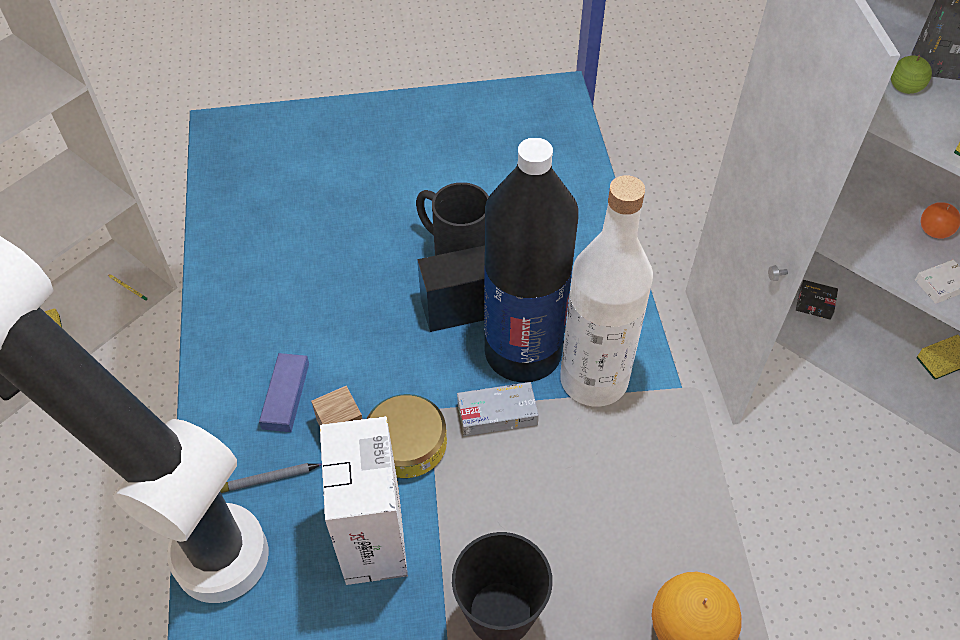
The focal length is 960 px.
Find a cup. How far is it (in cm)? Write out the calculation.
Location: (501, 585)
Edge pixels: (452, 586), (551, 586)
Span in pixels = 551 − 452 = 99 px
Actual span ≈ 8.8 cm
Distance = focal length × actual span ÷ span in pixels = 960 × 8.8 ÷ 99 = 85.3 cm
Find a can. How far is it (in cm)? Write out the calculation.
Location: (413, 433)
Edge pixels: (395, 396), (431, 469)
Span in pixels = √((431 − 395)² + (469 − 396)²) = 81 px
Actual span ≈ 8.6 cm
Distance = focal length × actual span ÷ span in pixels = 960 × 8.6 ÷ 81 = 101.9 cm
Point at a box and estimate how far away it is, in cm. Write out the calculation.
Location: (497, 409)
Edge pixels: (460, 414), (535, 403)
Span in pixels = √((535 − 460)² + (414 − 403)²) = 76 px
Actual span ≈ 8.1 cm
Distance = focal length × actual span ÷ span in pixels = 960 × 8.1 ÷ 76 = 102.3 cm
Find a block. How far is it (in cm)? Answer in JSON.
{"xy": [284, 392], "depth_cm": 103.2}
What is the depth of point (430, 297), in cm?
104.7
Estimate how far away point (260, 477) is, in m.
0.982
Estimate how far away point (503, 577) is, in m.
0.914
